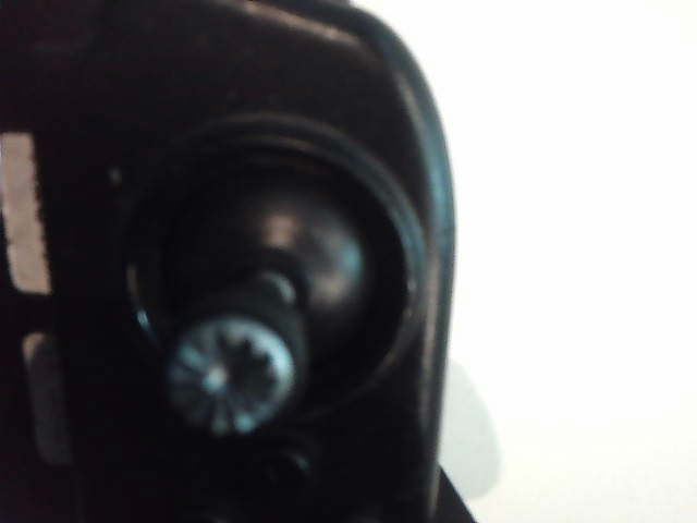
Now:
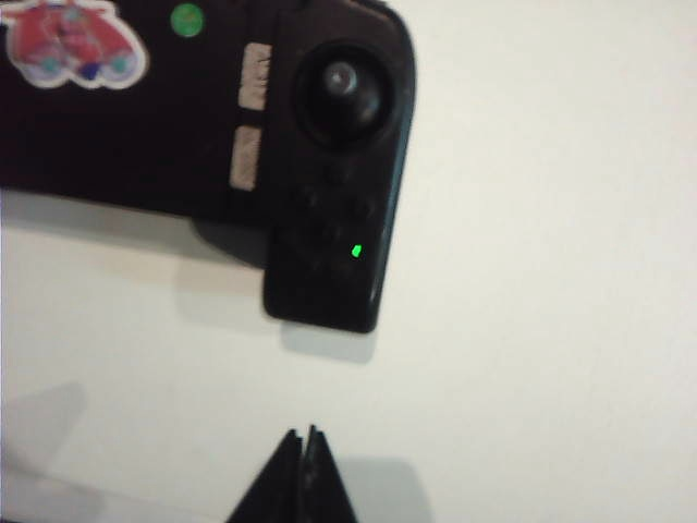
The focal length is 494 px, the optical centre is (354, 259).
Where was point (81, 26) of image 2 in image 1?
out of view
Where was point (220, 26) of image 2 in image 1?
out of view
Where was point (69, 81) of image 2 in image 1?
out of view
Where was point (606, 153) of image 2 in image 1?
out of view
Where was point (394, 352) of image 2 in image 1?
out of view
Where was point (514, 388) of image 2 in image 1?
out of view
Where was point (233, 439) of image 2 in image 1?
out of view
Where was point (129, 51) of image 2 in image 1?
out of view
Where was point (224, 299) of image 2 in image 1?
out of view
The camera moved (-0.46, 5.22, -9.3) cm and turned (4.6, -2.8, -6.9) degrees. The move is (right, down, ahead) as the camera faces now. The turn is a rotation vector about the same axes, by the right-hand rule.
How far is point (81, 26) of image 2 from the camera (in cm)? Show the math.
Match in image 1: out of view, so can't triangulate
Depth ~ 15.5 cm
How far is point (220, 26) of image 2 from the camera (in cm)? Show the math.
Match in image 1: out of view, so can't triangulate
Depth ~ 15.2 cm
